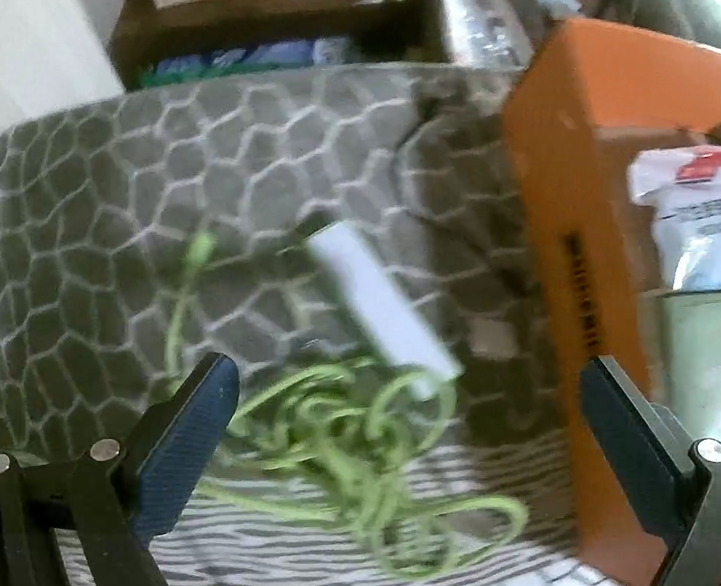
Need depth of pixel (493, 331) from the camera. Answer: 227 millimetres
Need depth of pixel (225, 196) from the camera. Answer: 230 millimetres
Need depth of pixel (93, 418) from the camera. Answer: 204 millimetres
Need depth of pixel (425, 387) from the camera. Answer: 196 millimetres
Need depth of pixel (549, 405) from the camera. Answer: 221 millimetres
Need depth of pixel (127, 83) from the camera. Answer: 485 millimetres
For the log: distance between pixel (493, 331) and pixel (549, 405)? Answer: 54 millimetres
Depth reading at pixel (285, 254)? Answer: 227 millimetres
